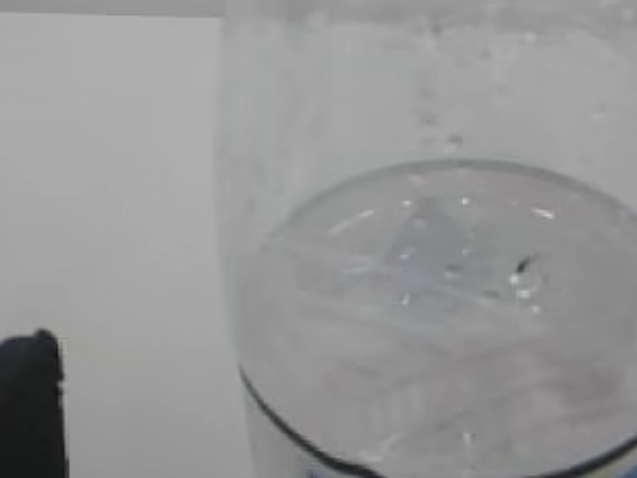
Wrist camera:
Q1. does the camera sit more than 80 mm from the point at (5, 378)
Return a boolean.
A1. true

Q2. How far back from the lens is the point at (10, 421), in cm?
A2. 10.3 cm.

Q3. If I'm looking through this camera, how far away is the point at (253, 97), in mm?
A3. It's roughly 412 mm from the lens.

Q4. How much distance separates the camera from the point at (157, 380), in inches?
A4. Estimated at 12.2 in.

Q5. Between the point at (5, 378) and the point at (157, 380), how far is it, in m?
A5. It's about 0.207 m.

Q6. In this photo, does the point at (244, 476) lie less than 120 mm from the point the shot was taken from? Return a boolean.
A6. false

